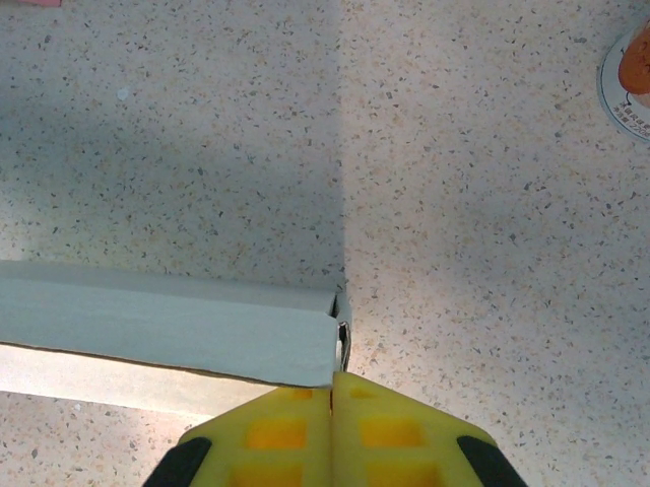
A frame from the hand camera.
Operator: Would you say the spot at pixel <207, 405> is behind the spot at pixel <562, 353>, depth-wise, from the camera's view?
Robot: no
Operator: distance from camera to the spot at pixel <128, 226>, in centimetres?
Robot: 24.1 centimetres
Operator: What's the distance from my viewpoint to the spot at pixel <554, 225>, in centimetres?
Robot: 23.0 centimetres
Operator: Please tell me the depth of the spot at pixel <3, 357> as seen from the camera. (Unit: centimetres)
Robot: 10.3 centimetres
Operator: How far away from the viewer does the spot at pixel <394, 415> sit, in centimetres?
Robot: 7.1 centimetres
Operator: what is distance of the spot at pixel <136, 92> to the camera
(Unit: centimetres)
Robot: 24.8 centimetres
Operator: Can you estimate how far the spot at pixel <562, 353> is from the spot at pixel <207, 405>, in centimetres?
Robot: 20.8 centimetres
